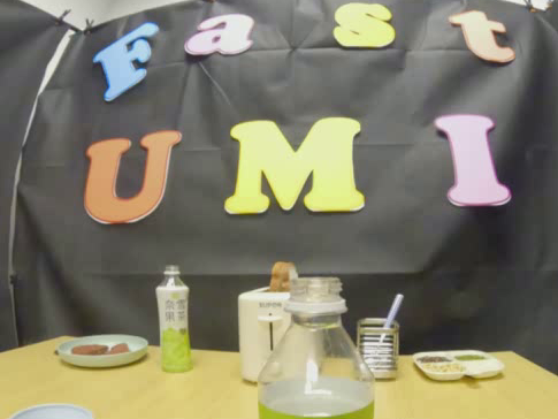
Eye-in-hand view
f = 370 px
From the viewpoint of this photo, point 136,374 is 23.5 inches away.
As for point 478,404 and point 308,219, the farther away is point 308,219.
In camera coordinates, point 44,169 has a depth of 42.4 inches.
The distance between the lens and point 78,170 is 41.6 inches.
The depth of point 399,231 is 32.8 inches.
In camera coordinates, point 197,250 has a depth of 36.2 inches.
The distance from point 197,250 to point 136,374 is 15.8 inches.
